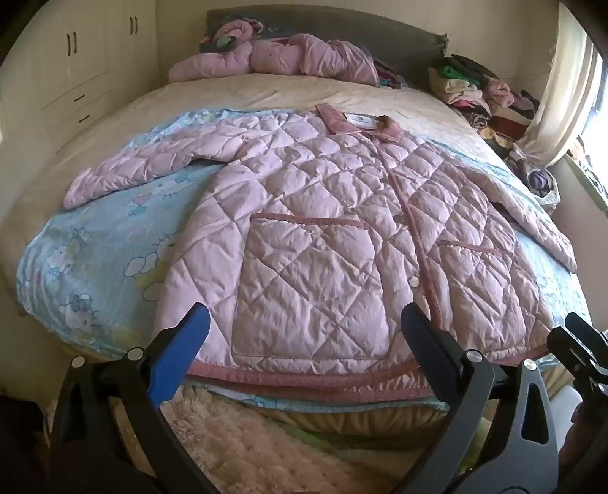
Depth ordering question: the bed at [236, 91] in front of the pink quilted jacket at [323, 213] relative to the camera? (Y/N)
N
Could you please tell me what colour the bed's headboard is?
Dark grey
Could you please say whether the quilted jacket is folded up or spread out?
The quilted jacket is spread out flat on the bed with its sleeves extended.
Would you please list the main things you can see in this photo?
There is a bed with a quilted jacket on a printed sheet, a bunched-up padded item, a pile of clothes, a curtain, white cabinets and black gripper parts.
